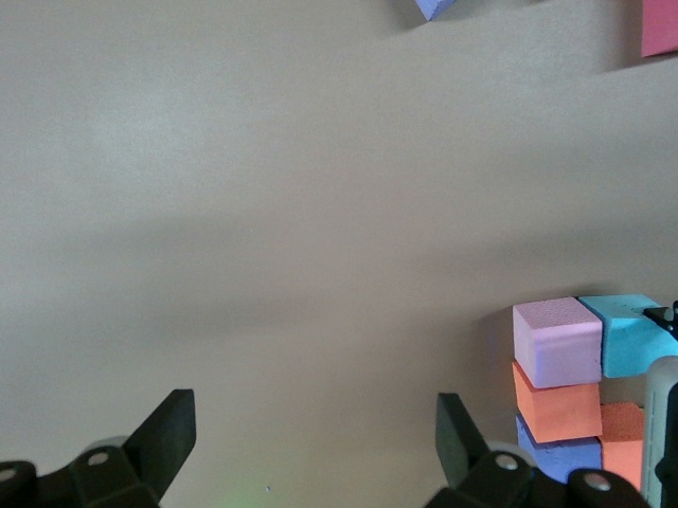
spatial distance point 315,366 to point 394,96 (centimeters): 29.6
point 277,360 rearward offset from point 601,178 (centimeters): 8.6
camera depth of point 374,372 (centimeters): 46.1
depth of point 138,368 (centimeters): 48.7
